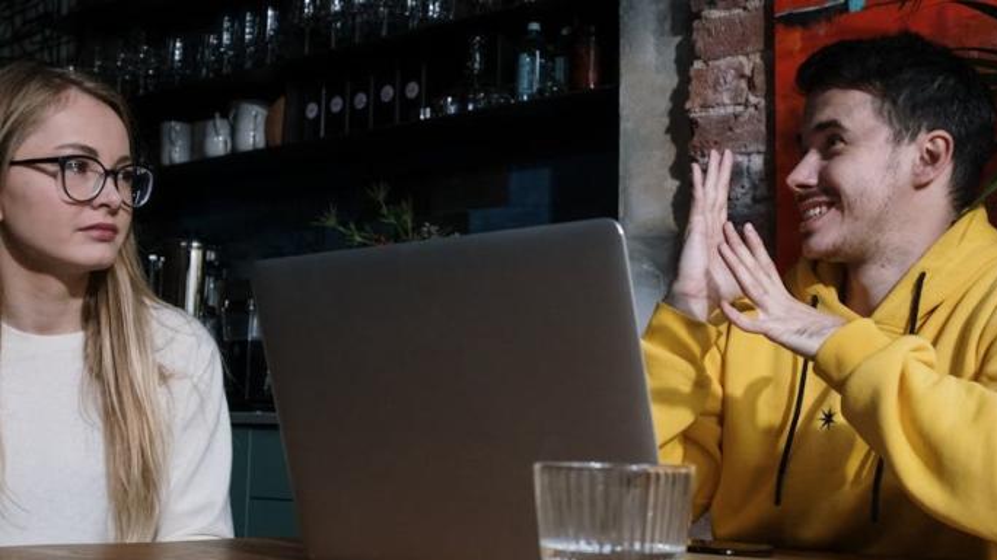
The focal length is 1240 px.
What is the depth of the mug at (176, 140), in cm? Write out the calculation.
Edge pixels: (175, 120), (175, 164)
True span ≈ 15.5 cm
Span in the image = 164 − 120 = 44 px
Depth = focal length × true span / span in the image = 1240 × 15.5 / 44 = 436.8 cm
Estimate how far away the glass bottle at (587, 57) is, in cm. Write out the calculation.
Edge pixels: (586, 25), (585, 90)
True span ≈ 17.1 cm
Span in the image = √((586 − 585)² + (90 − 25)²) = 65 px
Depth = focal length × true span / span in the image = 1240 × 17.1 / 65 = 326.2 cm
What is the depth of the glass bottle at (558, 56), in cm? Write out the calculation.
Edge pixels: (562, 26), (562, 92)
True span ≈ 17.8 cm
Span in the image = 92 − 26 = 66 px
Depth = focal length × true span / span in the image = 1240 × 17.8 / 66 = 334.4 cm
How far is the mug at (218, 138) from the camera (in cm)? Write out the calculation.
Edge pixels: (217, 114), (217, 156)
True span ≈ 14.5 cm
Span in the image = 156 − 114 = 42 px
Depth = focal length × true span / span in the image = 1240 × 14.5 / 42 = 428.1 cm
